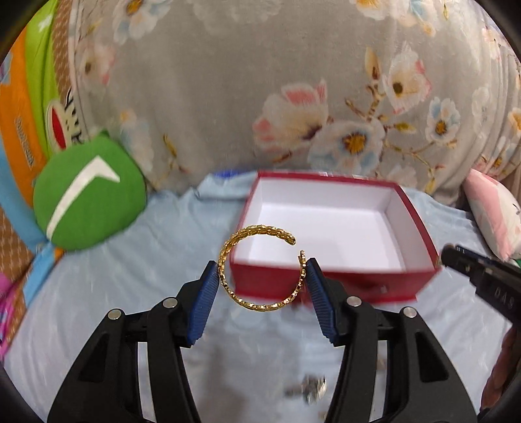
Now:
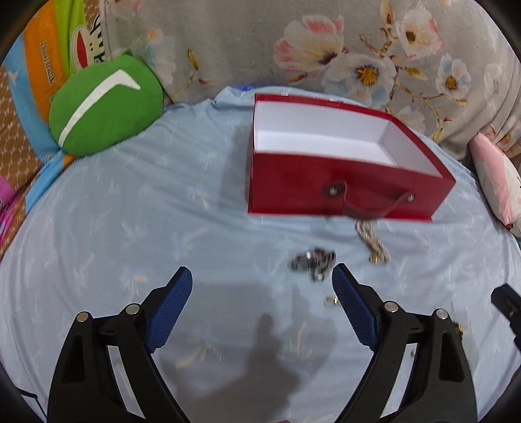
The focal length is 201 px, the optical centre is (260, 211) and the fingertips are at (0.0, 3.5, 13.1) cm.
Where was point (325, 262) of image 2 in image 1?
[316, 387]
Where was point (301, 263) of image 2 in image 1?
[294, 394]
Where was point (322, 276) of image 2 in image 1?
[315, 400]
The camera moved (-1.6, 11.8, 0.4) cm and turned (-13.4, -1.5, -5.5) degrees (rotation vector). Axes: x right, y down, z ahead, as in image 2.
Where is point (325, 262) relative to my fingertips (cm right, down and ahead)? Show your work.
In image 1: (316, 387)
Lens distortion: too large to triangulate
Depth by eye ≈ 19.9 cm
Right of the camera ≈ 6.8 cm
Down from the camera ≈ 5.4 cm
From the fingertips = (right, down, depth) − fingertips = (6.8, 5.4, 19.9) − (0.0, 3.5, 13.1) = (6.8, 1.9, 6.8) cm
Between the fingers? no
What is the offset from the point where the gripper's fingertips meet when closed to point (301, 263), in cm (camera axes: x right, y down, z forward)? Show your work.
In image 1: (294, 394)
Lens distortion: too large to triangulate
Depth by eye ≈ 19.4 cm
Right of the camera ≈ 4.1 cm
Down from the camera ≈ 5.2 cm
From the fingertips = (right, down, depth) − fingertips = (4.1, 5.2, 19.4) − (0.0, 3.5, 13.1) = (4.1, 1.7, 6.3) cm
Between the fingers? no
